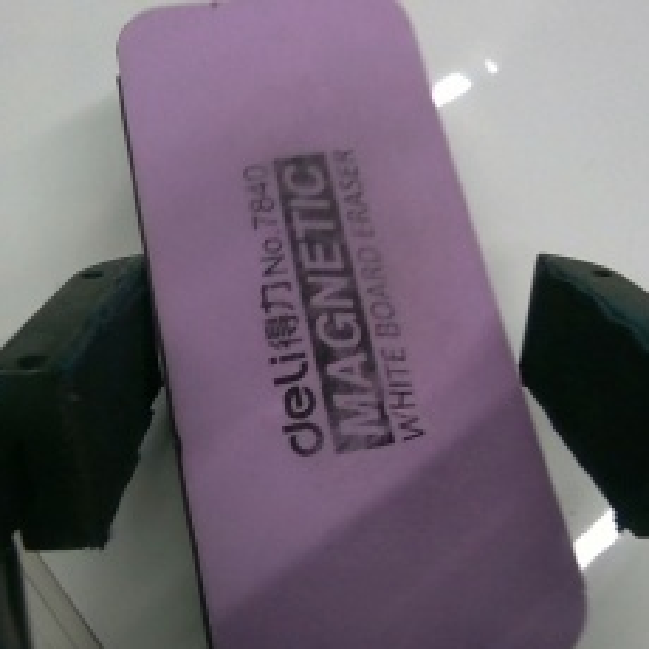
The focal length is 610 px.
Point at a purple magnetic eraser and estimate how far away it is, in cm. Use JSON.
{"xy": [387, 565], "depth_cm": 7.9}
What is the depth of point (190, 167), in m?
0.091
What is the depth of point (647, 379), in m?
0.072
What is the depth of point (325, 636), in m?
0.076
